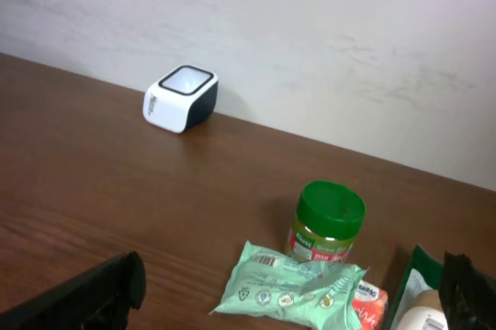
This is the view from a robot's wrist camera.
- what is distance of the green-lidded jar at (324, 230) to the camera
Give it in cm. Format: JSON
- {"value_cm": 27.4}
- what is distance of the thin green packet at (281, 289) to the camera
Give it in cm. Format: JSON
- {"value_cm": 24.6}
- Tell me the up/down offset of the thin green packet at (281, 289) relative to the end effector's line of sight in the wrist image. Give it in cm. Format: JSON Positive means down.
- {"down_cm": 12.6}
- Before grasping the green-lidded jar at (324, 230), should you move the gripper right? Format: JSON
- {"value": true}
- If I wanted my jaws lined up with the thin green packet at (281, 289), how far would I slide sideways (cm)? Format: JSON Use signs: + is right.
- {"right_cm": -0.3}
